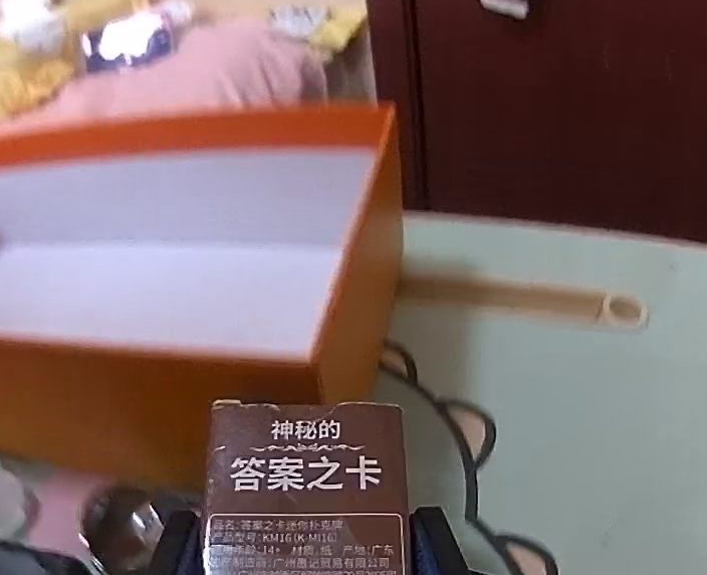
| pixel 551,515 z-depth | 16 centimeters |
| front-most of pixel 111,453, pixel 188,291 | pixel 111,453 |
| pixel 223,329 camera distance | 24 centimeters |
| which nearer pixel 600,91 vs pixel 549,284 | pixel 549,284 |
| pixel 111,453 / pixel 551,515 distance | 13 centimeters |
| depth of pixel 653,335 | 22 centimeters |
